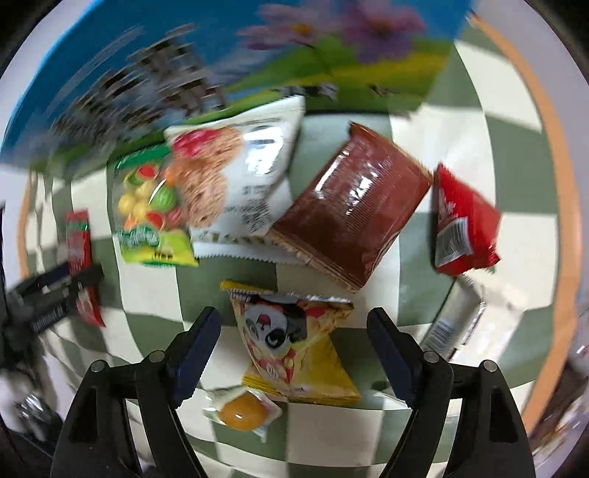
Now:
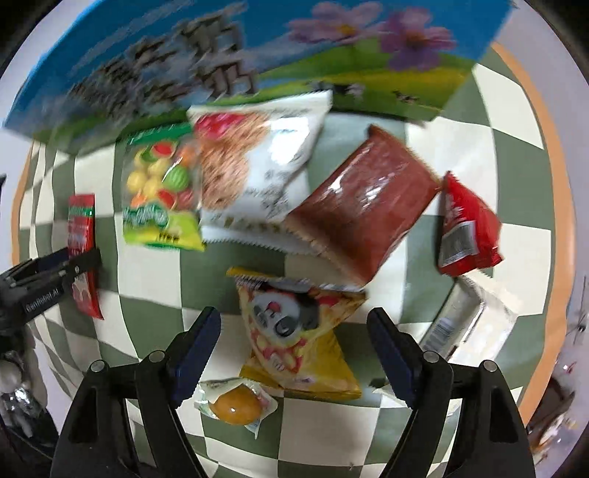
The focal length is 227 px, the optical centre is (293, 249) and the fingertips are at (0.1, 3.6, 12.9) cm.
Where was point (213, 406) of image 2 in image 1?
[220, 413]
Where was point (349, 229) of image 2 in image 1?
[335, 236]
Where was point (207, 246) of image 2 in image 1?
[199, 261]
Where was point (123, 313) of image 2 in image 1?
[130, 329]
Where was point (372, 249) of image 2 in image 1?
[362, 254]
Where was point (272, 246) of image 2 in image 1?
[260, 258]
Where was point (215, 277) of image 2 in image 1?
[211, 291]
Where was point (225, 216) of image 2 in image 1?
[211, 232]
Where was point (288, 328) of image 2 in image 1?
[278, 340]
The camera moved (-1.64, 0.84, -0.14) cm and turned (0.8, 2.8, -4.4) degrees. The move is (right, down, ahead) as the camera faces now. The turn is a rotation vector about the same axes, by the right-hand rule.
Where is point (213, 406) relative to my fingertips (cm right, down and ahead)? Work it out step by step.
Match in image 1: (220, 413)
Lens distortion: too large to triangulate
Depth ≈ 16.2 cm
Right of the camera ≈ -7.4 cm
Down from the camera ≈ 14.5 cm
Offset = (right, down, depth) − fingertips = (-7.4, 14.5, 16.2) − (0.1, 3.6, 12.9) = (-7.5, 10.9, 3.3) cm
Between the fingers? no
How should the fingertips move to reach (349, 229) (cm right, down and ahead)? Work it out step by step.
Match in image 1: (335, 236)
Lens distortion: small
With the camera's turn undone = (335, 236) rotated by (-0.8, -2.8, 4.4) degrees = (324, 242)
Disparity in x = 324 − 349 = -25 px
Pixels from centre = 324 − 293 = 31 px
Depth = (focal length × move right − pixels from centre × move ahead) / disparity = (227 × (-1.64) − 31 × (-0.14)) / (-25) = (-372.28 − (-4.34)) / (-25) = -367.94 / (-25) = 14.7 cm
Right of the camera = (x − centre x) × depth / focal length = (349 − 293) × 14.7 / 227 = 3.6 cm
Down from the camera = (y − centre y) × depth / focal length = (229 − 249) × 14.7 / 227 = -1.3 cm
Offset = (right, down, depth) − fingertips = (3.6, -1.3, 14.7) − (0.1, 3.6, 12.9) = (3.5, -4.9, 1.8) cm
Between the fingers? no
